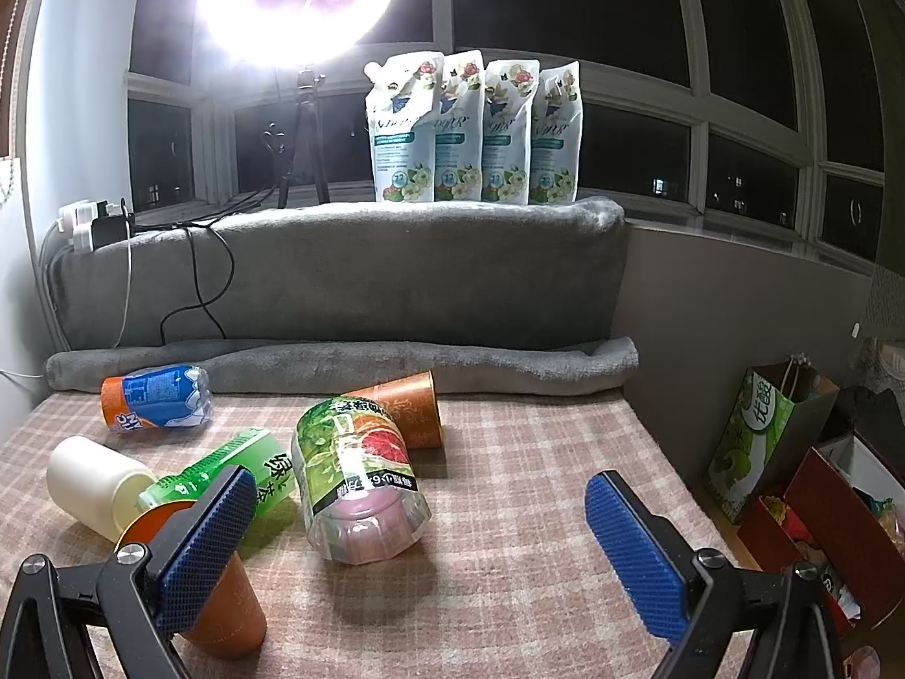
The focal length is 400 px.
Would the green bottle located at <254, 449> need a longer hook than the orange cup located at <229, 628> to pull it in to the camera?

yes

If this photo were rotated 90 degrees clockwise, would the green bottle located at <254, 449> end up nearer the top or bottom?

top

In a top-to-bottom list of what's in the photo, would the orange cup be placed after the green bottle located at <254, 449>?

yes

